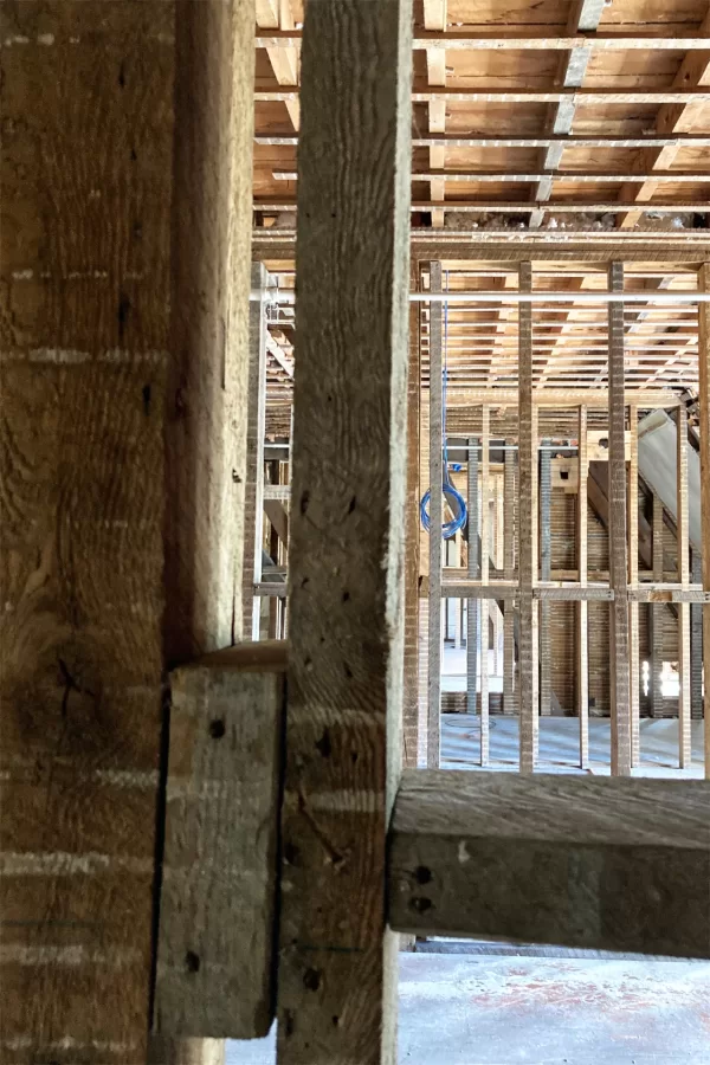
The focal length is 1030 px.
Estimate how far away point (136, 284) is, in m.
1.73
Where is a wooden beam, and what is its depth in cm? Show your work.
Position in the image: (619, 539)
Edge pixels: (615, 262), (619, 773)
Apparent span = sqrt((619 - 615)**2 + (773 - 262)**2) = 511 px
Physical span ~ 221.1 cm
Distance = focal length * physical span / apparent span = 1030 * 221.1 / 511 = 445.7 cm
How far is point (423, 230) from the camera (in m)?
4.38
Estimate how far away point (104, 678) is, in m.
1.73
